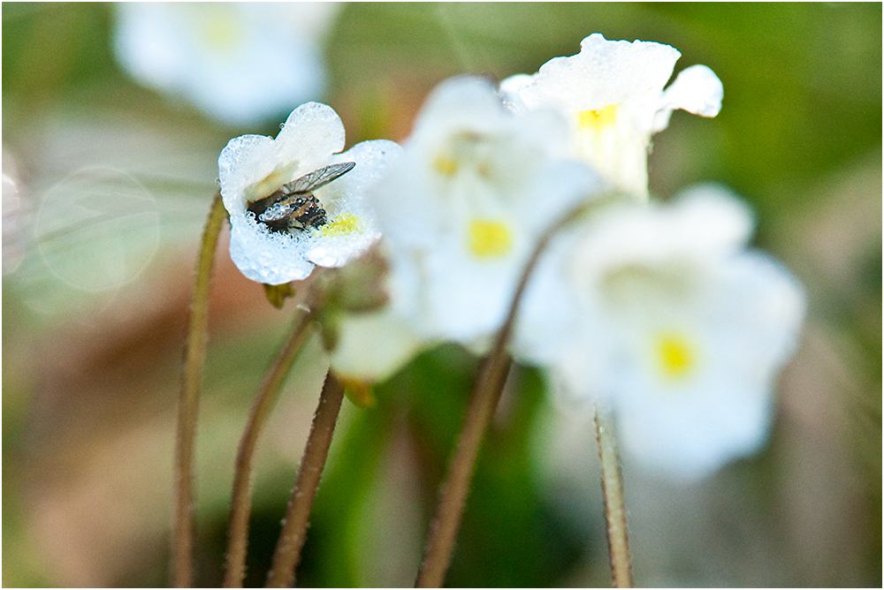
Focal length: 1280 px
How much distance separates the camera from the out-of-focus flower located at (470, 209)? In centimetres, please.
6.6 cm
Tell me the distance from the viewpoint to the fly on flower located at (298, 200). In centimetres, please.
6.4 cm
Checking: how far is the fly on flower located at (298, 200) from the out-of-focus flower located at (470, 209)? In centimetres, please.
0.9 cm
